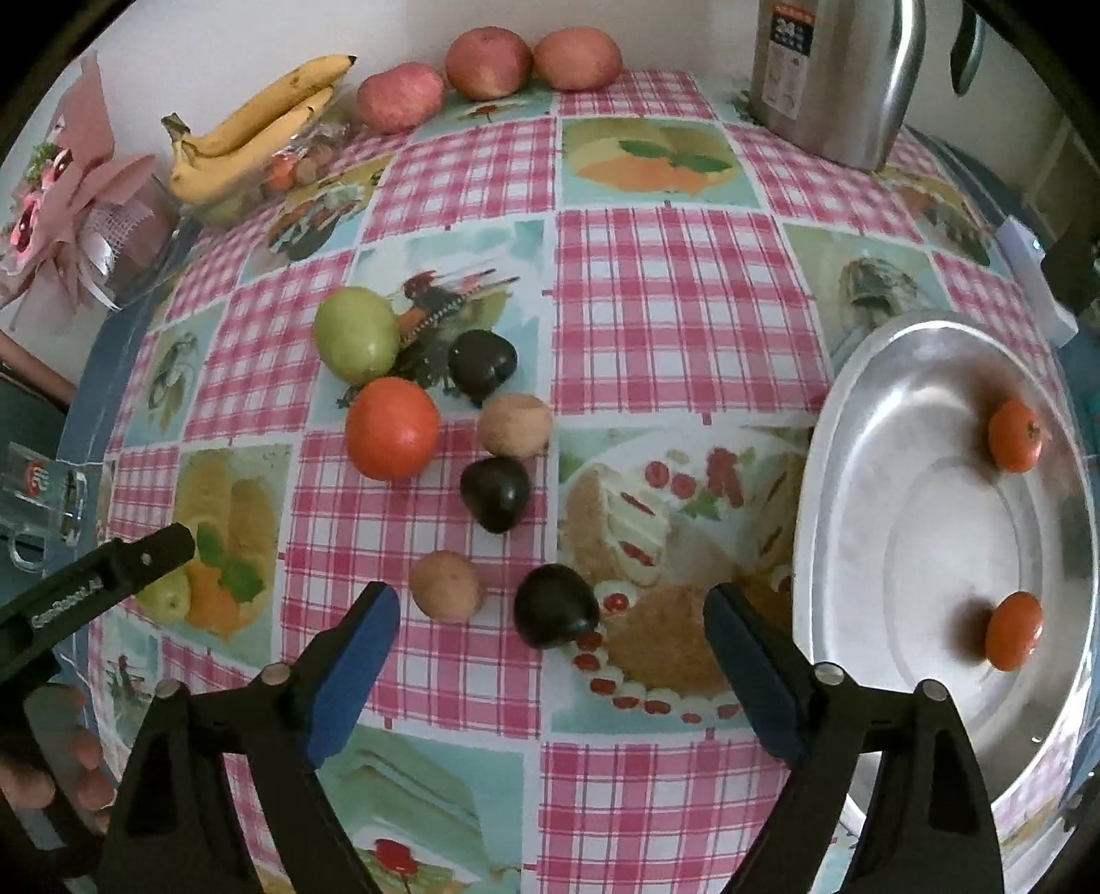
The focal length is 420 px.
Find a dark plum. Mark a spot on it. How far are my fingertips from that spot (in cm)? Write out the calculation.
Where the fingertips would meet: pixel (551, 589), depth ≈ 12.9 cm
Dark plum: pixel (555, 606), depth ≈ 12.4 cm
Ahead = object depth - fingertip depth = 12.4 - 12.9 = -0.5 cm
Right of the fingertips ≈ 0.1 cm
Down from the fingertips ≈ 0.4 cm
Straight-line distance = √(ahead² + right² + down²) = √((-0.5)² + 0.1² + 0.4²) = 0.6 cm
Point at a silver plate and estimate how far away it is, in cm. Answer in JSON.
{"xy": [894, 412], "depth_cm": 13.6}
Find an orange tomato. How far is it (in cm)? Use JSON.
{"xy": [391, 427], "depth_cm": 13.8}
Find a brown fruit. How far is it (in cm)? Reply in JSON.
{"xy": [445, 585], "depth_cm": 12.9}
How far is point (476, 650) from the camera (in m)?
0.142
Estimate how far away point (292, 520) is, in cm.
16.9
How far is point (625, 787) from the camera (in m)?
0.119
